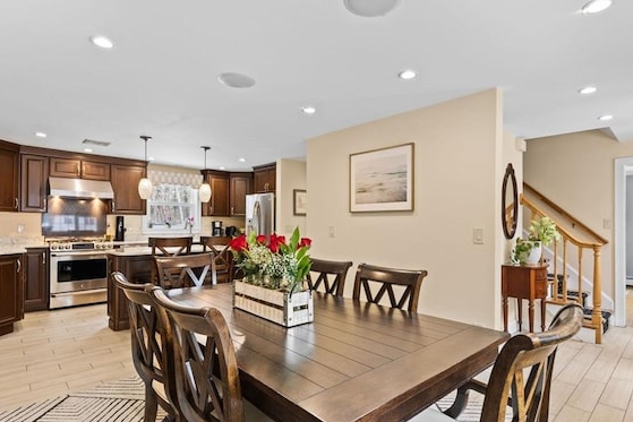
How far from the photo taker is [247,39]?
7.42 ft

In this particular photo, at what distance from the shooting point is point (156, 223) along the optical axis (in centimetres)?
672

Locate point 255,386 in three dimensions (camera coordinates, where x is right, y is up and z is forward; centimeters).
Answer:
(-19, -55, 109)

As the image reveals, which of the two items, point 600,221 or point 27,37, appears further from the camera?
point 600,221

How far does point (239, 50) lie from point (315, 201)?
2.52 m

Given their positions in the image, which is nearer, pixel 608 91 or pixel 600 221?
pixel 608 91

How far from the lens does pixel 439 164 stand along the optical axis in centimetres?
333

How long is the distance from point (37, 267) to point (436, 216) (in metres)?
5.39

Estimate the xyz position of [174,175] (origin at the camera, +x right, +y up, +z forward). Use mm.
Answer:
(-2709, 664, 6917)

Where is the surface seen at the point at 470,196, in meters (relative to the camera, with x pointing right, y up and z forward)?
(1.37, 0.13, 3.10)

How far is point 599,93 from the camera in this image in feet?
9.82

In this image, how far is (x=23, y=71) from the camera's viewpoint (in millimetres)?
2783

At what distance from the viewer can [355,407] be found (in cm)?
92

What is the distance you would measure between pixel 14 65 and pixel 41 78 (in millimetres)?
242

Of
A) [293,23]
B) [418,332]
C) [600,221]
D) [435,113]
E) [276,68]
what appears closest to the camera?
[418,332]

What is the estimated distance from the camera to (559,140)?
499 centimetres

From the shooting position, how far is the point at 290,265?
5.62 feet

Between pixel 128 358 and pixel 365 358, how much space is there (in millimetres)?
2925

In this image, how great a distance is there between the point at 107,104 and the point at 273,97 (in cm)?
164

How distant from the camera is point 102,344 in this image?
12.0 feet

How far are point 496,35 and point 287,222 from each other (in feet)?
14.6

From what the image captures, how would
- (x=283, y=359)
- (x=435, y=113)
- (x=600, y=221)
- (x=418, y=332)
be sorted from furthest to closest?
(x=600, y=221), (x=435, y=113), (x=418, y=332), (x=283, y=359)
